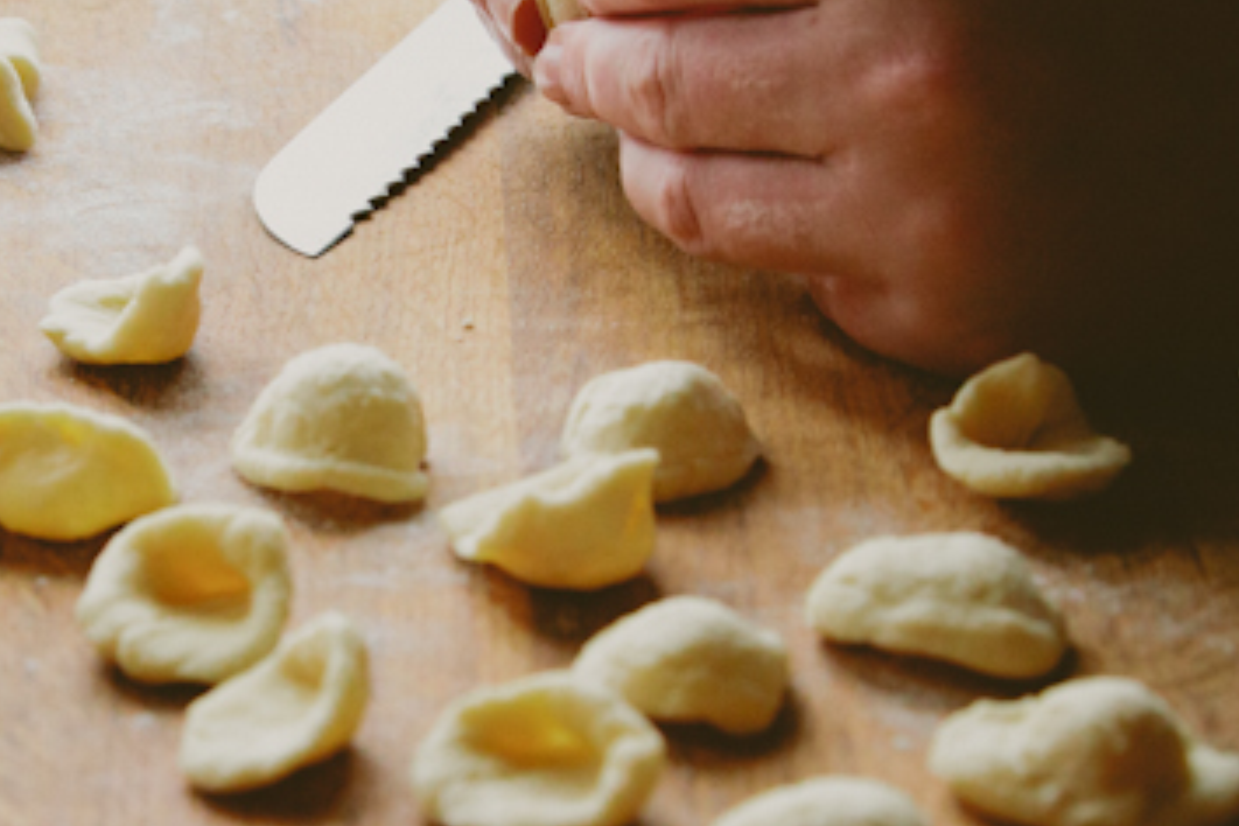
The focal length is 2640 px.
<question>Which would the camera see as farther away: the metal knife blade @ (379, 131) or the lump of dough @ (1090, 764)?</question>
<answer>metal knife blade</answer>
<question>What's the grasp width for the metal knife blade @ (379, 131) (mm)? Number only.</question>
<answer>18</answer>
